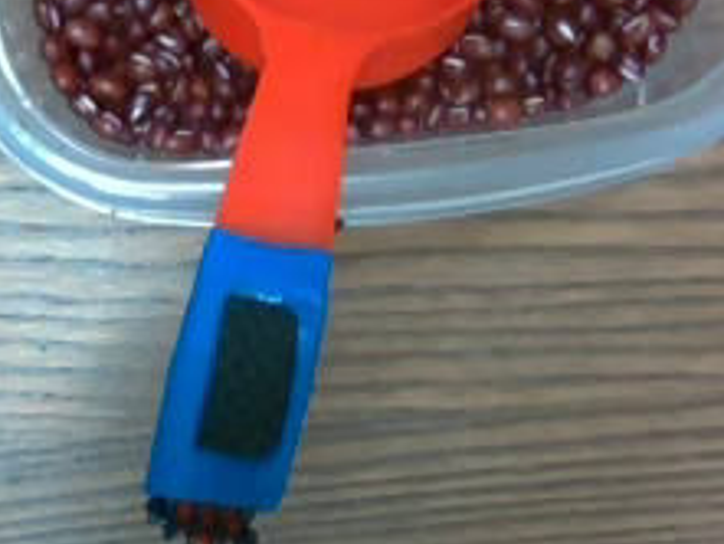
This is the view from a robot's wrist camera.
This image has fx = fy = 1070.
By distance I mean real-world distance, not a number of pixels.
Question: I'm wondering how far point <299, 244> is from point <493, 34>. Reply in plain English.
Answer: The actual distance between point <493, 34> and point <299, 244> is close to 8.0 cm.

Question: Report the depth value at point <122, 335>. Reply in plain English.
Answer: The distance from the camera to point <122, 335> is 25.9 cm.

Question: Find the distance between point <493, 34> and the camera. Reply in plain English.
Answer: The picture puts point <493, 34> at a depth of 23.6 cm.

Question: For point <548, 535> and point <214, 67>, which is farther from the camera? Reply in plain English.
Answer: Comparing point <548, 535> with point <214, 67>, the object at greater depth is point <548, 535>.

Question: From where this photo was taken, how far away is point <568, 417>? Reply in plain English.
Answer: Point <568, 417> has a depth from the camera of 27.6 cm.

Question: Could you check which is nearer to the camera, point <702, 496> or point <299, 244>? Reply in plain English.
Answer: Between point <702, 496> and point <299, 244>, the one more in the foreground is point <299, 244>.

